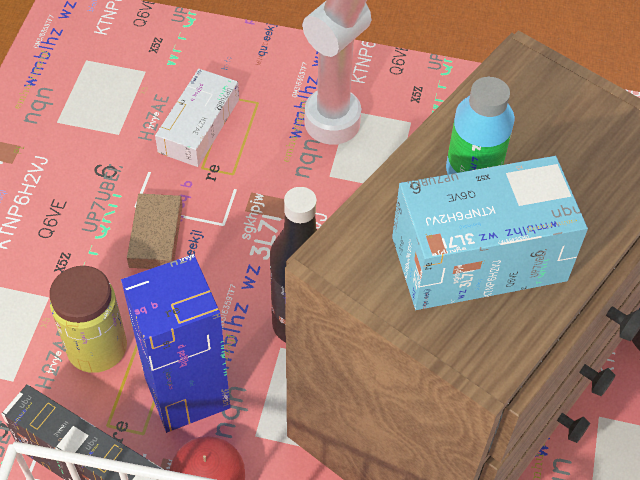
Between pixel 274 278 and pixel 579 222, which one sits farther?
pixel 274 278

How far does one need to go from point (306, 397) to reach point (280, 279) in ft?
0.430

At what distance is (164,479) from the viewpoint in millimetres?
906

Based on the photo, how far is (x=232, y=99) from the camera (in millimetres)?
1388

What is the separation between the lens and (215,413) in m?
1.172

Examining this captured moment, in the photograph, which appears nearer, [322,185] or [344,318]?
[344,318]

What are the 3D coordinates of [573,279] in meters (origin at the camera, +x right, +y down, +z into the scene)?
(0.201, 0.031, 0.890)

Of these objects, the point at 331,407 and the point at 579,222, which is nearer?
the point at 579,222

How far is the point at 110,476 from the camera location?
103.8 centimetres

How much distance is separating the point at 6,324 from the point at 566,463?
61.7 cm

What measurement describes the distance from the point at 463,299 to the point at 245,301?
425mm

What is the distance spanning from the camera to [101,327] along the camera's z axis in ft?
3.689

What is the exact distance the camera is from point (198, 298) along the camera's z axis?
1017 millimetres

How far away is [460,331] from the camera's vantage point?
2.827 feet

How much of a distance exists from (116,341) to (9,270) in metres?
0.185

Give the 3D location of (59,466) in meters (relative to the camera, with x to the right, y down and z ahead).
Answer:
(-0.255, 0.222, 1.099)

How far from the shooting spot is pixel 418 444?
0.951 meters
